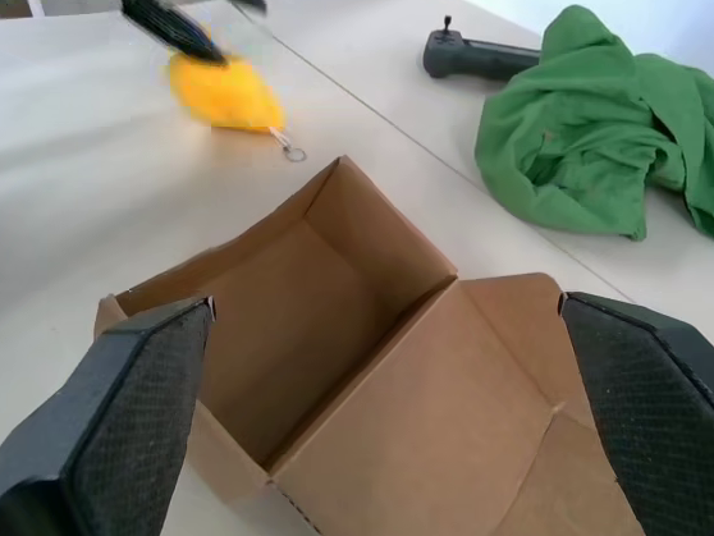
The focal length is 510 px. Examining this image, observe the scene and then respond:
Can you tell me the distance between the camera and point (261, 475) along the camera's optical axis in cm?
16.0

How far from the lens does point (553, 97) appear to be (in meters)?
0.402

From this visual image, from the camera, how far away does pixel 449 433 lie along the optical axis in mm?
241

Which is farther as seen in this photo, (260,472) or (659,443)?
(260,472)

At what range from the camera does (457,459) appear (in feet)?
0.774

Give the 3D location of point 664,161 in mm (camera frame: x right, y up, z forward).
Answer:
(251, 87, 402)

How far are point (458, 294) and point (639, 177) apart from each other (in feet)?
0.745

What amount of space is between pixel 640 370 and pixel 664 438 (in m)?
0.010

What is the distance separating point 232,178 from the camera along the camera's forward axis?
389 mm

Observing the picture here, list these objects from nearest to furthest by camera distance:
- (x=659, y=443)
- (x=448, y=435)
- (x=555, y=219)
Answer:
(x=659, y=443) → (x=448, y=435) → (x=555, y=219)

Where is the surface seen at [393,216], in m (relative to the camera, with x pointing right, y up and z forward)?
(0.019, 0.027, 0.267)

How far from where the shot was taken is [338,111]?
1.639 feet

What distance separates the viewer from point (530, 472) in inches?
9.74

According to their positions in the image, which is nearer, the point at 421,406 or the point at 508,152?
the point at 421,406

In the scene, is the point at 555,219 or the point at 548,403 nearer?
the point at 548,403

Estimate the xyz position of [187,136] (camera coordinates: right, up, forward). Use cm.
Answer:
(-14.1, 11.0, 42.2)

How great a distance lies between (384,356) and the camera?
24.0 cm

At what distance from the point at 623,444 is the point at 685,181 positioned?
42.7 cm

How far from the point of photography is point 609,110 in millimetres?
406

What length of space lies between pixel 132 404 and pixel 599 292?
353 mm

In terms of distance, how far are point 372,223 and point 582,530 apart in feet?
0.589

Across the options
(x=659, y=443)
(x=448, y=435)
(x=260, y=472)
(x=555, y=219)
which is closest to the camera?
(x=659, y=443)

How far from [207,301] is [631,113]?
418mm
